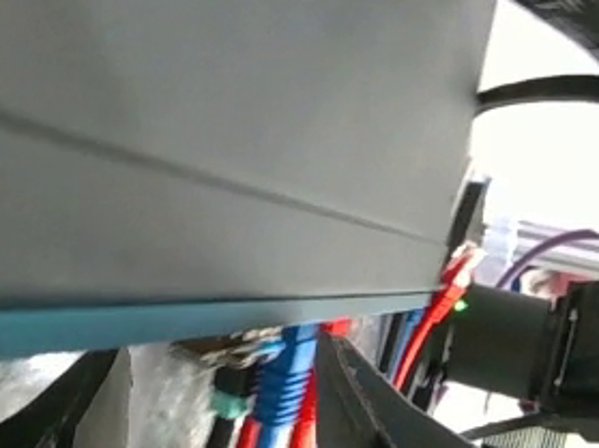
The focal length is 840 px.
Q1. What's the spatial distance between the small blue plug at (271, 380) and the point at (80, 442)?
A. 20.1 centimeters
B. 40.4 centimeters
C. 10.0 centimeters
D. 5.0 centimeters
A1. C

Q2. The point at (59, 170) or the small blue plug at (271, 380): which one is nearer the camera?
A. the small blue plug at (271, 380)
B. the point at (59, 170)
A2. B

Q3. Judging from the image, how far is the point at (7, 344) from the point at (121, 292) in cm?
A3. 2.0 centimeters

Q4. The point at (121, 292) and the point at (327, 404): which of them is farther from the lens?
A. the point at (327, 404)
B. the point at (121, 292)
A4. A

Q5. What depth would a depth sensor at the camera report for the point at (80, 442)?
A. 4.6 centimeters
B. 9.5 centimeters
C. 19.6 centimeters
A5. B

Q6. Of the point at (299, 339) and the point at (7, 344), which has the smaller depth?
A. the point at (7, 344)
B. the point at (299, 339)
A6. A

Q7. What's the depth of the point at (187, 221) in this frame?
A. 10.4 centimeters
B. 5.7 centimeters
C. 18.9 centimeters
D. 3.2 centimeters
A7. A

Q8. I need the actual distance from the point at (327, 404) to the point at (187, 221), not the on-screen one.
A. 3.8 centimeters
B. 6.9 centimeters
A8. A

